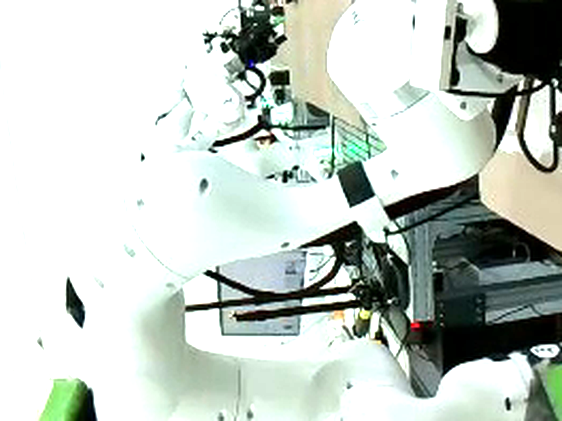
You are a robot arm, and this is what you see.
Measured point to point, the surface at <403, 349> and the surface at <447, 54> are 1.69 m apart.
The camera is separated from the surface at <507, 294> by 2.18 m.
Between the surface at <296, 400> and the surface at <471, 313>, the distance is 1.39 m.
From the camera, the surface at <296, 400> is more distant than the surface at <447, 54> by 0.36 m.
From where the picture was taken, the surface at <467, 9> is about 0.51 m away.
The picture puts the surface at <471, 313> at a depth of 2.14 m.
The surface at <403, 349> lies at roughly 2.09 m from the camera.
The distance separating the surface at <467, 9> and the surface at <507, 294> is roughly 1.79 m.
